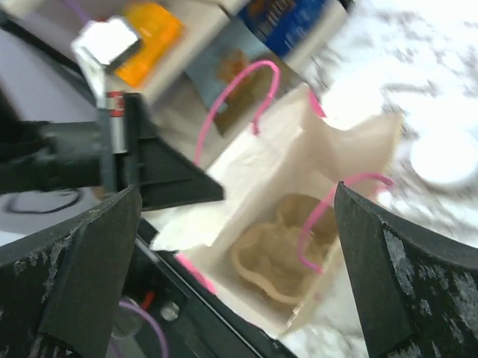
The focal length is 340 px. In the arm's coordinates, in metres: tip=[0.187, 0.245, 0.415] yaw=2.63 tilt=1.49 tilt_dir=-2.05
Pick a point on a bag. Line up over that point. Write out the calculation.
Bag: pixel (289, 157)
Spot straight below the gripper: (377, 324)
Offset right in the image ≈ -0.023 m
Offset up in the image ≈ 0.124 m
Image right, in the arm's axes = (cos(yaw), sin(yaw)) = (cos(2.63), sin(2.63)) = (-0.872, 0.490)
Image up, in the arm's axes = (-sin(yaw), cos(yaw)) = (-0.490, -0.872)
Move = offset right * image right + offset up * image up = -0.023 * (-0.872, 0.490) + 0.124 * (-0.490, -0.872) = (-0.041, -0.119) m
New position = tip + move = (0.187, 0.245) + (-0.041, -0.119) = (0.146, 0.126) m
Length of the move = sqrt((-0.041)^2 + (-0.119)^2) = 0.126 m
Lined up already (within 0.02 m)? 0.126 >= 0.02, so no
